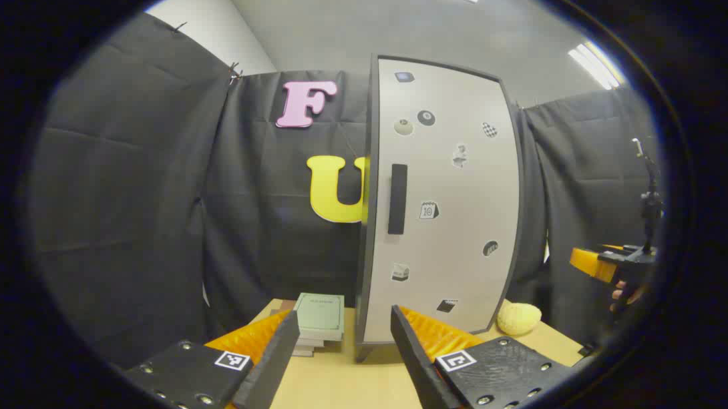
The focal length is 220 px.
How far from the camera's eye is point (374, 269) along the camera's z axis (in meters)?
0.45

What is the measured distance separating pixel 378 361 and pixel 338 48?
3488 mm

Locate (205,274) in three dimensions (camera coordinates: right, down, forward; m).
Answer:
(-0.782, 0.404, 0.796)

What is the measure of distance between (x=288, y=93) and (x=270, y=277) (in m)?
1.13

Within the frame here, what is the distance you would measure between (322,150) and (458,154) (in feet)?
2.31

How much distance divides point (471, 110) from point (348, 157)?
65.4 centimetres

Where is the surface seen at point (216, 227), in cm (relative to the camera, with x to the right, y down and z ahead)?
(-70.4, 12.8, 84.0)

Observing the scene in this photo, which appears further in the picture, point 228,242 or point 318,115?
point 318,115

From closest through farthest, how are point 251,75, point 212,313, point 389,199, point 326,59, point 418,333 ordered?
point 418,333
point 389,199
point 212,313
point 251,75
point 326,59

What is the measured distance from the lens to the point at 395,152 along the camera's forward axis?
0.45 meters

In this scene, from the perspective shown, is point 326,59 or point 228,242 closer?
point 228,242

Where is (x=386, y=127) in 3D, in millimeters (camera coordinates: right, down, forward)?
(53, -196, 449)

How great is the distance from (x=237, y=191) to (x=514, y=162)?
1.08 metres

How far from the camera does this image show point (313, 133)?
1002 mm

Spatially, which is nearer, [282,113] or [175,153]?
[175,153]

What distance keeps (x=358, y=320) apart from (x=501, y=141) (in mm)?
641

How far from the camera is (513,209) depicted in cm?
45.2

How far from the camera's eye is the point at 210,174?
0.86 metres

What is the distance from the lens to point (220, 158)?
34.33 inches

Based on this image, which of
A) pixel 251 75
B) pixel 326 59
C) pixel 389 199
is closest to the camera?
pixel 389 199

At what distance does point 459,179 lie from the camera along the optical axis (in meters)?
0.45

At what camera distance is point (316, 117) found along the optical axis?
1025 millimetres

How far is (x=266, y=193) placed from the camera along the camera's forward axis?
911 millimetres
